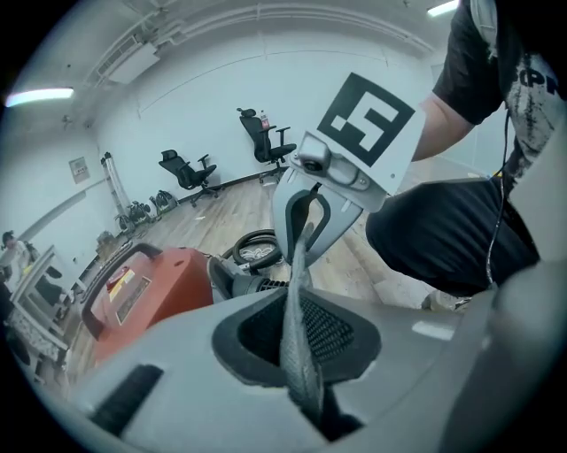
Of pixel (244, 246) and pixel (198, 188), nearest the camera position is pixel (244, 246).
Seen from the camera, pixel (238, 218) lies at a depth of 123 cm.
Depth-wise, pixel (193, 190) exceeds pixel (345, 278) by 195 cm.
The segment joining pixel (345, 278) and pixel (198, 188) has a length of 303 cm.
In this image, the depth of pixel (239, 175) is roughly 247 cm.
